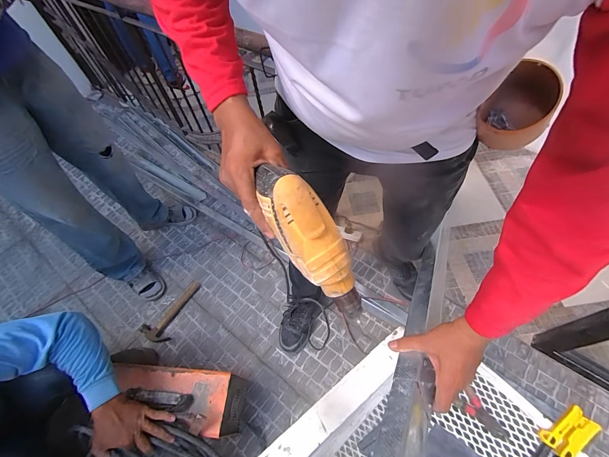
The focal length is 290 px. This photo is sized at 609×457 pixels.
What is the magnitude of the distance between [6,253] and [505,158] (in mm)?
2577

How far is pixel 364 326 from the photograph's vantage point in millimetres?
1110

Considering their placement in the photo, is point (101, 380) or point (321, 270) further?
point (101, 380)

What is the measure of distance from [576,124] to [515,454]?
0.721m

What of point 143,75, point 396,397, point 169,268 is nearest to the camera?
point 396,397

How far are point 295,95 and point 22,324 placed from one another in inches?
30.10

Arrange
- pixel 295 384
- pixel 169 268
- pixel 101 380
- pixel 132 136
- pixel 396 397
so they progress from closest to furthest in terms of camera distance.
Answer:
pixel 396 397 < pixel 101 380 < pixel 295 384 < pixel 169 268 < pixel 132 136

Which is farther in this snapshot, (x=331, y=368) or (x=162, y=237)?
(x=162, y=237)

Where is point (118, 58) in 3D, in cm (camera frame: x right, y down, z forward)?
(-101.6, -93.0, 157.9)

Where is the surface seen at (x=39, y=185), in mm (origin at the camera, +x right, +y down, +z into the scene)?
(-733, -119, 799)

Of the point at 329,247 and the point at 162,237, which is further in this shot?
the point at 162,237

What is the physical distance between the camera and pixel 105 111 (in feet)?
6.792

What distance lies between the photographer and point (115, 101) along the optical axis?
81.42 inches

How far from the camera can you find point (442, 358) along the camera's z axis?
1.313 feet

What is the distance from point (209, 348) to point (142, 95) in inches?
60.24

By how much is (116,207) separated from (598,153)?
181.8cm

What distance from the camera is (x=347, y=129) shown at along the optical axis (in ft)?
1.135

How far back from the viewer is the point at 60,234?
0.939 meters

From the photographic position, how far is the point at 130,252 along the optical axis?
1.213m

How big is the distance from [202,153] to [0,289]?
44.29 inches

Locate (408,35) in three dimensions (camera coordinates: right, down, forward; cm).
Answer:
(6.8, -12.5, 18.7)

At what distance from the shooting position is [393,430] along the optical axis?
13.12 inches

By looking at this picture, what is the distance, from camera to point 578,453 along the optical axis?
22.95 inches
